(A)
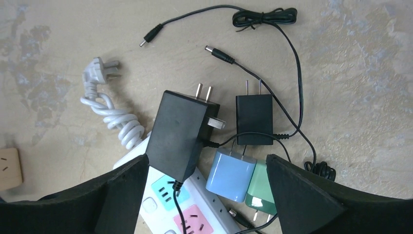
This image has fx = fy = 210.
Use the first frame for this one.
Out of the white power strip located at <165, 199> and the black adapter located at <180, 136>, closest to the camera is the black adapter.
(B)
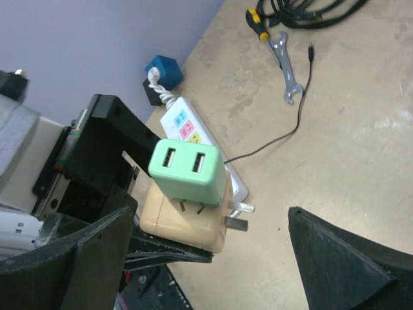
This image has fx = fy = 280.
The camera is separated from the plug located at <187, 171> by 16 cm.
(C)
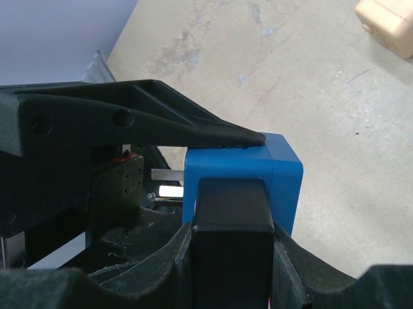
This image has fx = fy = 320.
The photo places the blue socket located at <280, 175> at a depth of 15 cm.
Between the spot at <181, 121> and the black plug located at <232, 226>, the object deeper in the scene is the spot at <181, 121>.
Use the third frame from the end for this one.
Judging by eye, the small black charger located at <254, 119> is 20 cm from the camera.
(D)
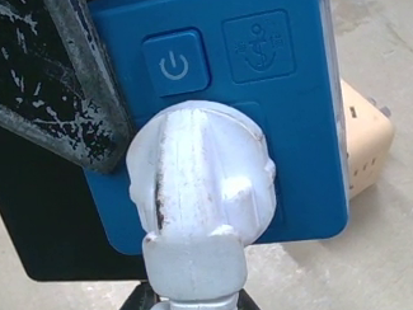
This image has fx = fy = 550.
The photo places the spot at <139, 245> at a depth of 13 cm.
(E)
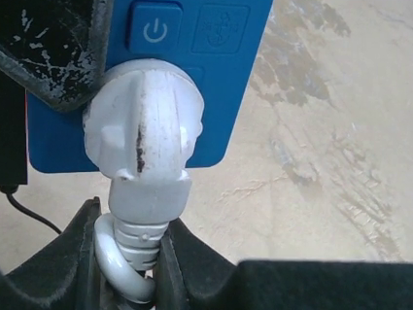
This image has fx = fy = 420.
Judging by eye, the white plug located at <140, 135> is 9 cm from the camera.
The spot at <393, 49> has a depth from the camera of 44 cm.
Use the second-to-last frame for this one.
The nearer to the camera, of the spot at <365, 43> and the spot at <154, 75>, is the spot at <154, 75>.
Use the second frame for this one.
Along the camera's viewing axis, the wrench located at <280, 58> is 50 cm out.
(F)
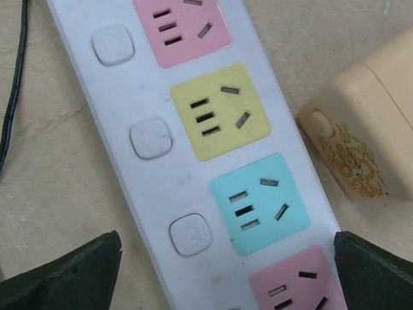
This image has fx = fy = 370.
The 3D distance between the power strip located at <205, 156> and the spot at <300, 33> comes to 9 cm.
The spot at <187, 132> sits 15 cm from the camera.
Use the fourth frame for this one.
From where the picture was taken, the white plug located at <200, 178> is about 10 cm away.
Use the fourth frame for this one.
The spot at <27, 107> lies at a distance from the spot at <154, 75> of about 3 cm.
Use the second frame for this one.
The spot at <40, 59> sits 62 cm from the camera.
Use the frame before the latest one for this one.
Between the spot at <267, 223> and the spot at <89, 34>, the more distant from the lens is the spot at <267, 223>.
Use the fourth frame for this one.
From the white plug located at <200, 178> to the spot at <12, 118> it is 4 cm.
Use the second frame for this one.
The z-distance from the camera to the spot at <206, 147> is 16 cm.
